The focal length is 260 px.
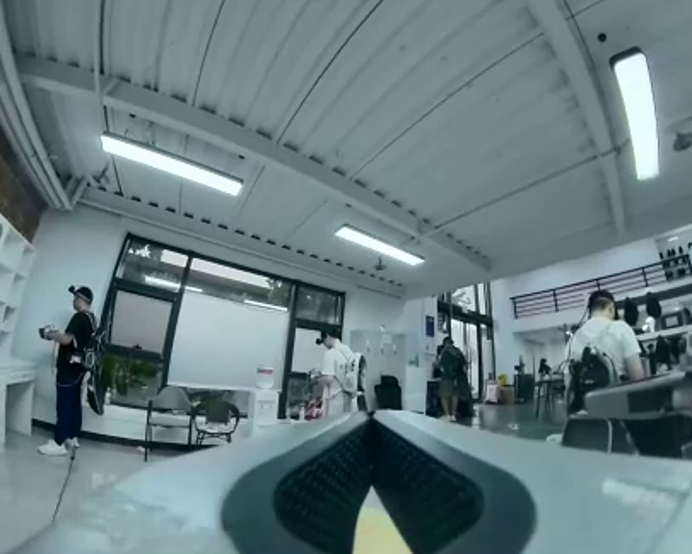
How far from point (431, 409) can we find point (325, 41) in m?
5.211

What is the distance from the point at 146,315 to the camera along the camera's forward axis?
9.192 feet

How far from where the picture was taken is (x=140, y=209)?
2.683 metres

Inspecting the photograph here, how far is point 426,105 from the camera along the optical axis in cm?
145.3

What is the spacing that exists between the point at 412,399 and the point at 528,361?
12.705 feet

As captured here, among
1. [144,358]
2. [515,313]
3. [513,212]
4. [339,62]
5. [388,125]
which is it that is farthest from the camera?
[515,313]

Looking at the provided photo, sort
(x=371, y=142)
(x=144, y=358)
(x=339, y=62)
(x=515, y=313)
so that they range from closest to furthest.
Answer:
1. (x=339, y=62)
2. (x=371, y=142)
3. (x=144, y=358)
4. (x=515, y=313)

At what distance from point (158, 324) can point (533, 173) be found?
4425mm

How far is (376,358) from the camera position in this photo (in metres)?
3.696

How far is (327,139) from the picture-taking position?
1.825m

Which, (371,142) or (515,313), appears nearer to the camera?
(371,142)

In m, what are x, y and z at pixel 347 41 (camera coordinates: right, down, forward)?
(-0.007, -1.299, 1.124)

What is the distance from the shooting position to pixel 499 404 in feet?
17.103

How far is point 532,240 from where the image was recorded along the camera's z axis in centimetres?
282.6

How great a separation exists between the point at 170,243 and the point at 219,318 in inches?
48.10

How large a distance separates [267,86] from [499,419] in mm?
5343

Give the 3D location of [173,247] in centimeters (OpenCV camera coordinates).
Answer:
(-235.4, -40.8, 314.5)

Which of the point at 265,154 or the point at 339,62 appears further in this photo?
the point at 265,154

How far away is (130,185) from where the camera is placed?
7.720 feet

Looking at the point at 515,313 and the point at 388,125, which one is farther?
the point at 515,313

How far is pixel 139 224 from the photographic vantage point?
2786 millimetres

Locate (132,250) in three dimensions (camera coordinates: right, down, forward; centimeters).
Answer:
(-278.7, -34.6, 282.0)

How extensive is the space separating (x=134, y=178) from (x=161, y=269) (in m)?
1.227
